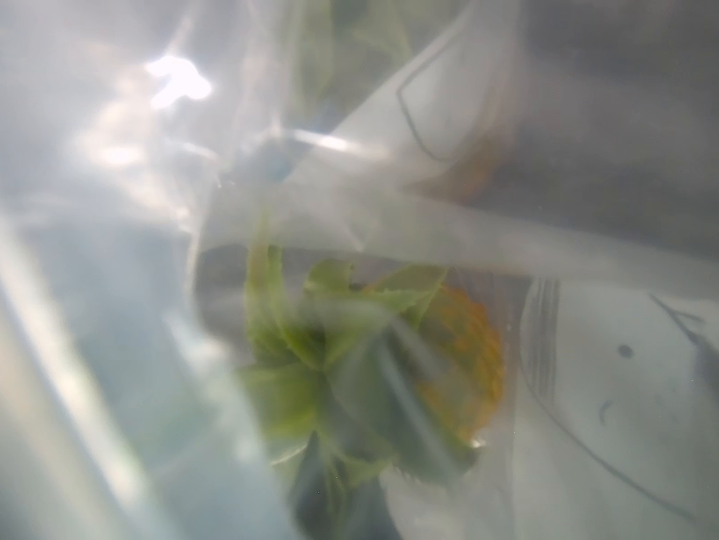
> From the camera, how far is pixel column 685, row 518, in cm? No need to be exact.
18 centimetres
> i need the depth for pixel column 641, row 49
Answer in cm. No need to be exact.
22 centimetres
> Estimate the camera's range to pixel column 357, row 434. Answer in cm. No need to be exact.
20 centimetres
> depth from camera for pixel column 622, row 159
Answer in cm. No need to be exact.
22 centimetres
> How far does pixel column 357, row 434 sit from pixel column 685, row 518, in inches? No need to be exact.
7 inches
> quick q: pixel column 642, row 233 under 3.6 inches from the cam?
no
